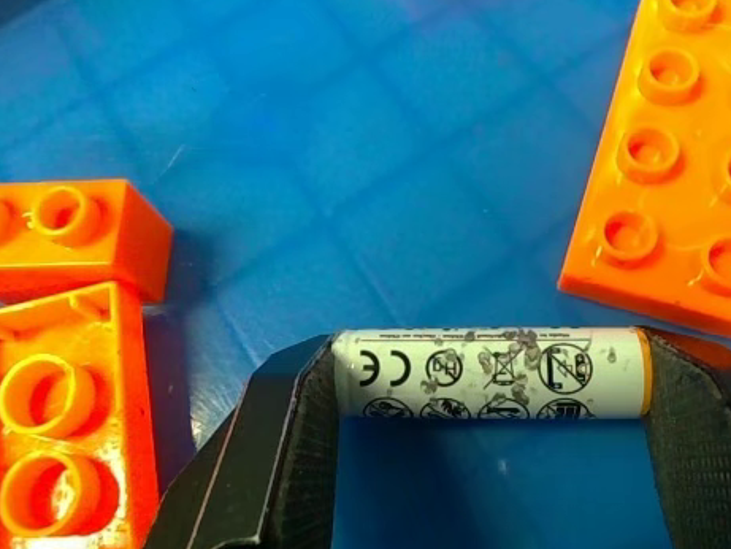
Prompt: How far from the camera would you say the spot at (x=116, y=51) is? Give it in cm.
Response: 14.9

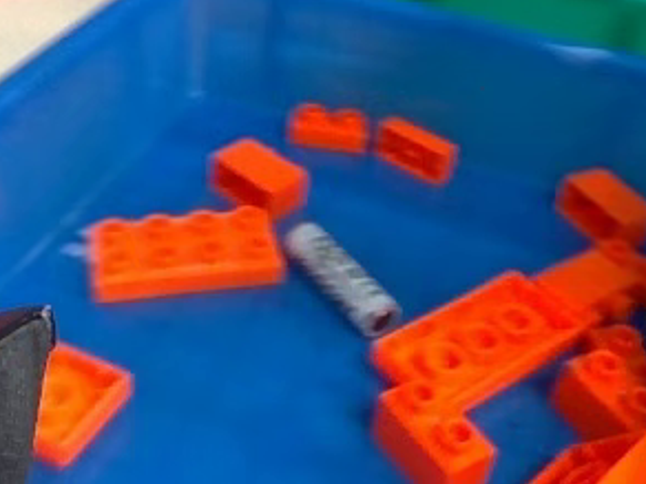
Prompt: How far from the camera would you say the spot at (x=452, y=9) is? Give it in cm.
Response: 36.3

